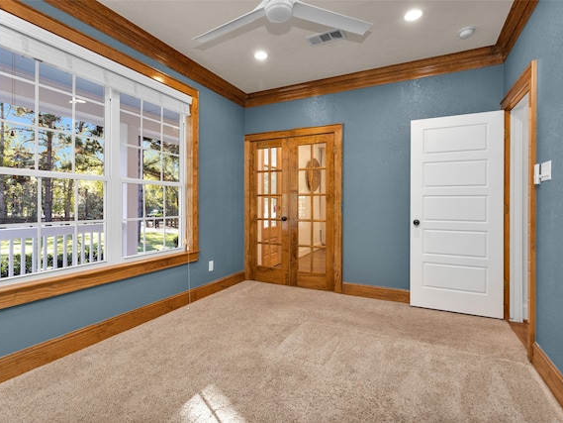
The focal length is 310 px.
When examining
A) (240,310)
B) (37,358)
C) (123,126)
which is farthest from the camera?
(123,126)

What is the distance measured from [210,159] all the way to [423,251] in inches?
109

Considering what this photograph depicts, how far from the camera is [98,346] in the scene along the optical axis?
7.93 feet

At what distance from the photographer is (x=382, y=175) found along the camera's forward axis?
3830 millimetres

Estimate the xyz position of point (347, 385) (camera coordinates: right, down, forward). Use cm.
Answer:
(42, 110, 196)

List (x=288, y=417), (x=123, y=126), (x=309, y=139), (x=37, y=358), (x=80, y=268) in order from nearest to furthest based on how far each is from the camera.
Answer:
(x=288, y=417) < (x=37, y=358) < (x=80, y=268) < (x=309, y=139) < (x=123, y=126)

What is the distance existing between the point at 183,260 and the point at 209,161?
1284 mm

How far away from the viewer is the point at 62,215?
18.8 ft

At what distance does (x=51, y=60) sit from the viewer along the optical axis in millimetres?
2200

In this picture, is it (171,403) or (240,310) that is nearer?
(171,403)

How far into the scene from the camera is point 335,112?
4.07m

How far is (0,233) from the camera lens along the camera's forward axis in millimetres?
3575

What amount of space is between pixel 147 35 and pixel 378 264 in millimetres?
3524

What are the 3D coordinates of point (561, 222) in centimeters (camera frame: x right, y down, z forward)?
(167, 6, 190)

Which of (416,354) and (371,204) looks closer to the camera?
(416,354)

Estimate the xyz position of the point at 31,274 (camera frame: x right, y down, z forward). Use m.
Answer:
(-1.80, 0.46, 2.14)

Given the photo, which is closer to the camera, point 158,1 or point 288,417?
point 288,417

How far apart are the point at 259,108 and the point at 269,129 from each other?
0.37m

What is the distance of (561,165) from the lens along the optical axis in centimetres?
190

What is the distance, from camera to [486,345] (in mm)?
2568

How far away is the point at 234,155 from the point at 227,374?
120 inches

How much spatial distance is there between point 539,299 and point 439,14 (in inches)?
94.1

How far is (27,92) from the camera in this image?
4.37m
